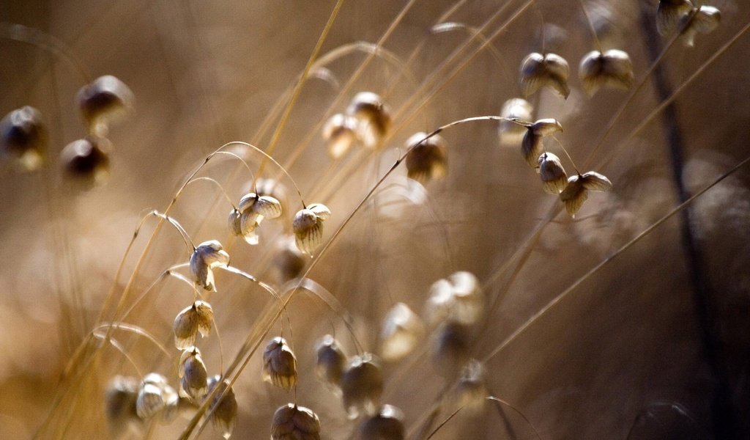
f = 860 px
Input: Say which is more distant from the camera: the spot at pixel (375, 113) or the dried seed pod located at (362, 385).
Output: The spot at pixel (375, 113)
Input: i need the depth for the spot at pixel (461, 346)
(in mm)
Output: 217 mm
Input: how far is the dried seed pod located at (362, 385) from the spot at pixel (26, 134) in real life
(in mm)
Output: 102 mm
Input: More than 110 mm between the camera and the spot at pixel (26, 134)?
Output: Yes
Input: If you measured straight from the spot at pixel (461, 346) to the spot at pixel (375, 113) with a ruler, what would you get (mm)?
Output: 66 mm
